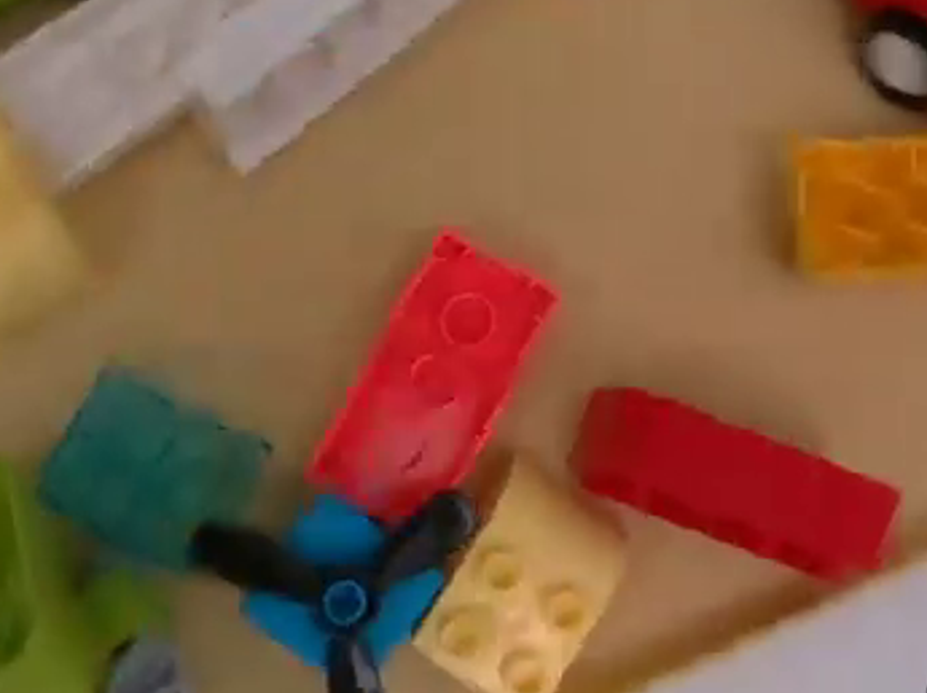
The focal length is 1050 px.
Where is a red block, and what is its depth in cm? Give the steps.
Pixel: (648, 449)
Edges: (582, 428), (886, 541)
Size in the image = sqrt((886 - 582)**2 + (541 - 428)**2) = 324 px
True size ~ 6.9 cm
Depth = focal length * true size / size in the image = 1050 * 6.9 / 324 = 22.4 cm
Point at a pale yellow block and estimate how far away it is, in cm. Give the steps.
Pixel: (506, 629)
Edges: (473, 686), (577, 504)
Size in the image = sqrt((577 - 473)**2 + (686 - 504)**2) = 210 px
True size ~ 4.5 cm
Depth = focal length * true size / size in the image = 1050 * 4.5 / 210 = 22.5 cm
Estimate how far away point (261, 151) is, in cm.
24.9
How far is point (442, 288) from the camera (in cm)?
24.1
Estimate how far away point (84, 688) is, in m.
0.195
